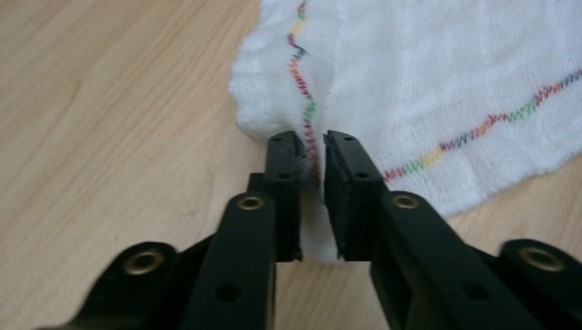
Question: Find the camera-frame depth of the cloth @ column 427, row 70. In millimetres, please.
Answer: 156 mm.

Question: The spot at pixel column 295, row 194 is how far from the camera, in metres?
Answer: 0.080 m.

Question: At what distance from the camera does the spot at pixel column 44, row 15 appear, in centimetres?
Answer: 19.3 cm.

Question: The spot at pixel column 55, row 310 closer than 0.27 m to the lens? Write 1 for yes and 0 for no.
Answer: 1

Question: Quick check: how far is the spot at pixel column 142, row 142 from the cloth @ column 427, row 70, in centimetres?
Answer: 15.3 cm.

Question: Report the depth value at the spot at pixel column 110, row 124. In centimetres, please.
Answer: 15.8 cm.

